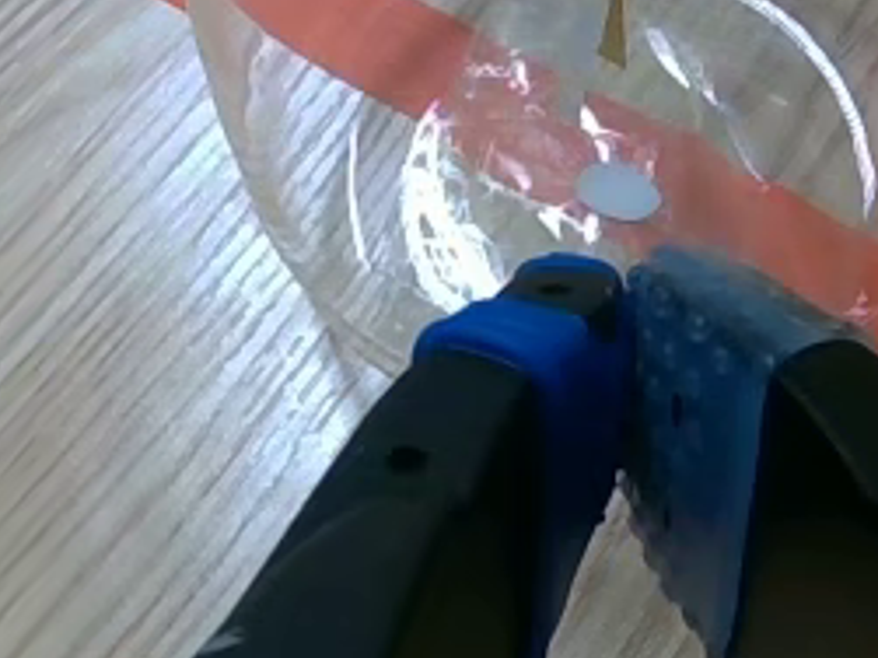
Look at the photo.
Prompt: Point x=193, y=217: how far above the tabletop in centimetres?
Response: 0.0 centimetres

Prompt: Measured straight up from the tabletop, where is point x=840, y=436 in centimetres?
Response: 8.1 centimetres

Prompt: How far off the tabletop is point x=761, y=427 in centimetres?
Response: 7.4 centimetres

